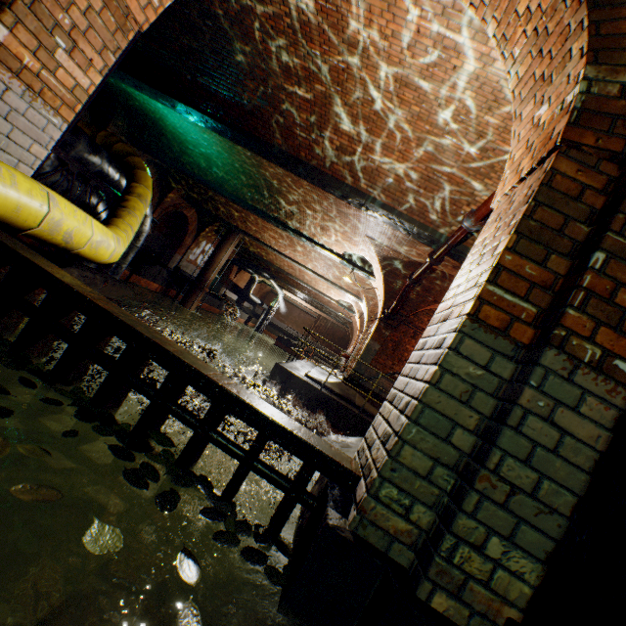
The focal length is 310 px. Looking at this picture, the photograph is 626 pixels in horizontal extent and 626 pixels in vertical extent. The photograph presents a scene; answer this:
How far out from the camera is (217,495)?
1.64 metres

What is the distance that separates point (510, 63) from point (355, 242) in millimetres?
8378

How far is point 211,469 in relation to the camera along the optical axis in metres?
2.11

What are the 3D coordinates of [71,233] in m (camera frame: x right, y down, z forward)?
(-2.01, -0.66, 2.61)

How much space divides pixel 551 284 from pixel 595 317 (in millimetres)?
242

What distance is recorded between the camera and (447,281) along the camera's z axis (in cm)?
947

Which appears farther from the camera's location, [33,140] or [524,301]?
[33,140]

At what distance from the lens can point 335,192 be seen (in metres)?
7.30

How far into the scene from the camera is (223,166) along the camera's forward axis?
11172mm

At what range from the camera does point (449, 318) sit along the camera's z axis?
1721mm

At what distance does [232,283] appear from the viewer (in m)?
33.2

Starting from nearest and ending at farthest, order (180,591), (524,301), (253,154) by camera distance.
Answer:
1. (180,591)
2. (524,301)
3. (253,154)

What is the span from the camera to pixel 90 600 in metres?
1.00

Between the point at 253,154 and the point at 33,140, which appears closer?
the point at 33,140

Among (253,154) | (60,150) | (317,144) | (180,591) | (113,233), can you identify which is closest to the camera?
(180,591)

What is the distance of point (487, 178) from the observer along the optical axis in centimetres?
509

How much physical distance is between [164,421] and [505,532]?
1794 millimetres

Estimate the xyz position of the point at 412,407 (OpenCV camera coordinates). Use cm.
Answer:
(47, 44, 147)

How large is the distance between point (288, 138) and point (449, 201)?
3.66m

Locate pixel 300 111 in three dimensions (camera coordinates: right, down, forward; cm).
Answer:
(-24, -388, 604)

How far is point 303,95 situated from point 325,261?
386 inches

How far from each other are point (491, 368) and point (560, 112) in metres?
1.44
